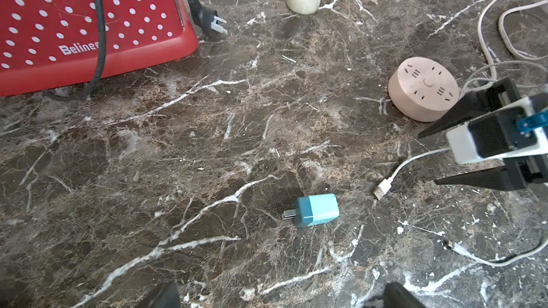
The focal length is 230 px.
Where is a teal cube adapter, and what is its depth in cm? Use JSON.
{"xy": [315, 209], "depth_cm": 25.5}
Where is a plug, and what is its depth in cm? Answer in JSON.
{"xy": [205, 17], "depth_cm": 35.9}
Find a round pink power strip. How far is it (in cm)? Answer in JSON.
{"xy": [424, 91], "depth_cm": 35.6}
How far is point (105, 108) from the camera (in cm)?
31.9
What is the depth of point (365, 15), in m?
0.458
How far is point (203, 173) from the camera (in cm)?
29.9
